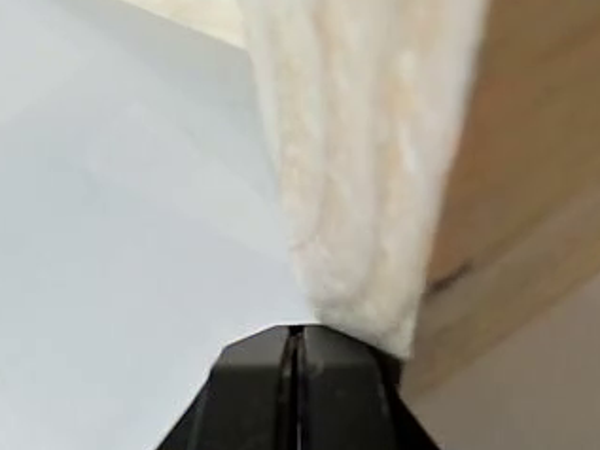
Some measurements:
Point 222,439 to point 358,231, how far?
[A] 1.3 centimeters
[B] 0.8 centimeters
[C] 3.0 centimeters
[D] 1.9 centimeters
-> C
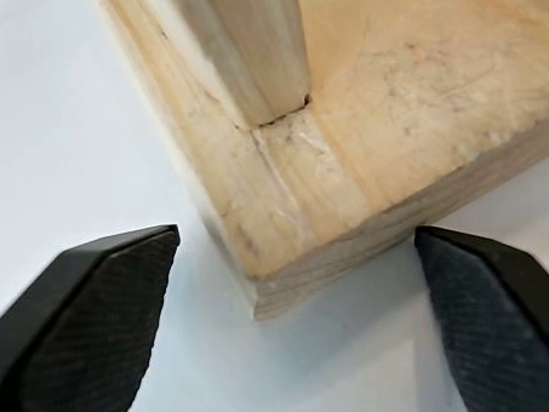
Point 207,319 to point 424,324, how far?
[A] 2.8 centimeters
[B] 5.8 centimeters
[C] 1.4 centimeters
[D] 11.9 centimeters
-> B
